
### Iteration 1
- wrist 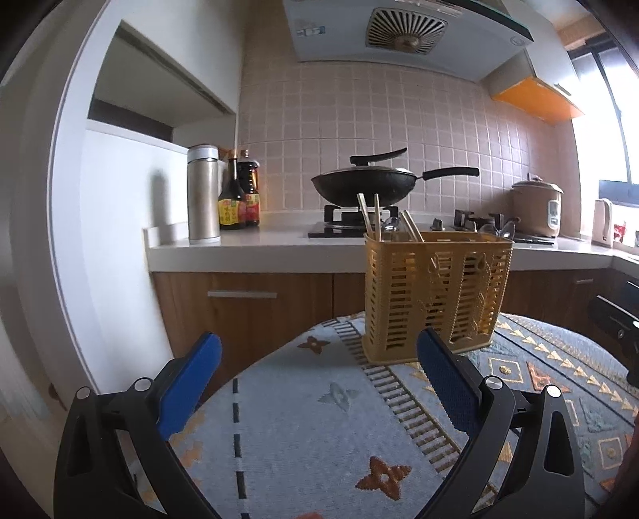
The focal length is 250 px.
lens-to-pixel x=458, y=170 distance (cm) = 57.1
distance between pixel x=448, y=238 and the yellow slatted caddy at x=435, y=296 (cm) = 9.9
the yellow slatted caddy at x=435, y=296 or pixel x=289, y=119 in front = yellow slatted caddy at x=435, y=296

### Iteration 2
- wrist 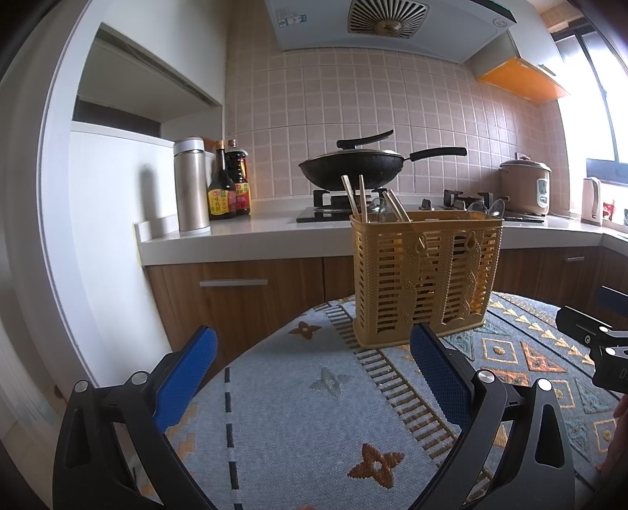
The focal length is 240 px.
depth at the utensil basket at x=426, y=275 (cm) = 23.4
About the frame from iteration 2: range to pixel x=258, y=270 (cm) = 44.0
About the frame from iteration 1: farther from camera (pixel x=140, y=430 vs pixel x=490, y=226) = pixel x=490, y=226
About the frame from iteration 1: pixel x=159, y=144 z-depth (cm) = 43.6
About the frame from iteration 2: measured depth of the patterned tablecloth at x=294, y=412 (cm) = 18.3
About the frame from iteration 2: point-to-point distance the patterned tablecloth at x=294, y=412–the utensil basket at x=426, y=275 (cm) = 18.7
